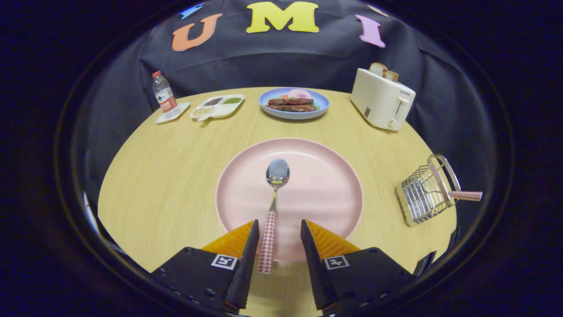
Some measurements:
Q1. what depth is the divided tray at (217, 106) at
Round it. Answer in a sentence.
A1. The divided tray at (217, 106) has a depth from the camera of 36 centimeters.

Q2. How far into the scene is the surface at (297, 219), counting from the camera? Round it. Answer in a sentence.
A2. The surface at (297, 219) lies at roughly 17 centimeters from the camera.

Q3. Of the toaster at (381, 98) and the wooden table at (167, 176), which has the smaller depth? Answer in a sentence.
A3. Of the toaster at (381, 98) and the wooden table at (167, 176), the one in front from the camera's view is the wooden table.

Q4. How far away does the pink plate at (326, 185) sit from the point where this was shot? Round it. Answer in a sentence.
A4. From the lens, the pink plate at (326, 185) is about 21 centimeters away.

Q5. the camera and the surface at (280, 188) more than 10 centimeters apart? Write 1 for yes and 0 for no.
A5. 1

